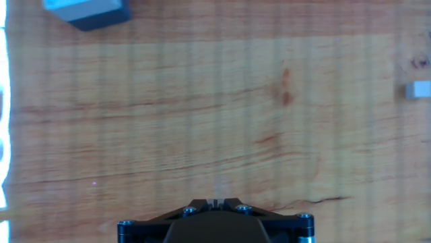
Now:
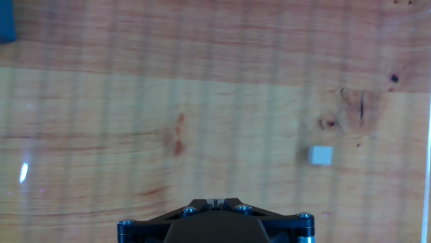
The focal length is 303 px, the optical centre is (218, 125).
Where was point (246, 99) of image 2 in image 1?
[344, 49]
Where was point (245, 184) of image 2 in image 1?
[351, 125]
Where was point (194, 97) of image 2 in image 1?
[297, 52]
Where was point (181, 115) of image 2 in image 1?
[286, 69]
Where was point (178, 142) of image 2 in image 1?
[286, 93]
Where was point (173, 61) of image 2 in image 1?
[274, 23]
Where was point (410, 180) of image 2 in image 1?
out of view
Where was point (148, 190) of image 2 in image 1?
[263, 138]
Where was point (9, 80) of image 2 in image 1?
[129, 55]
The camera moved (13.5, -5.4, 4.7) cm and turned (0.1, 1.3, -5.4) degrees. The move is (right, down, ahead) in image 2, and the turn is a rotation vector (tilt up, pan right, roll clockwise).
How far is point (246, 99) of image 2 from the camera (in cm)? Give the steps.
Match in image 1: (344, 49)
Lens distortion: small
Corrected for the turn = (344, 49) rotated by (-0.1, -1.3, 5.4) degrees = (342, 62)
Disparity in x = 342 - 246 = 96 px
Pixels from centre = 342 - 218 = 124 px
Depth = (focal length × move right - pixels from centre × move ahead) / disparity = (303 × 13.5 - 124 × 4.7) / 96 = (4090.5 - 582.8) / 96 = 3507.7 / 96 = 36.5 cm
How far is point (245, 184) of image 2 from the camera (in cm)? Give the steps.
Match in image 1: (351, 125)
Lens distortion: small
Corrected for the turn = (351, 125) rotated by (-0.1, -1.3, 5.4) degrees = (342, 138)
Disparity in x = 342 - 245 = 97 px
Pixels from centre = 342 - 218 = 124 px
Depth = (focal length × move right - pixels from centre × move ahead) / disparity = (303 × 13.5 - 124 × 4.7) / 97 = (4090.5 - 582.8) / 97 = 3507.7 / 97 = 36.2 cm
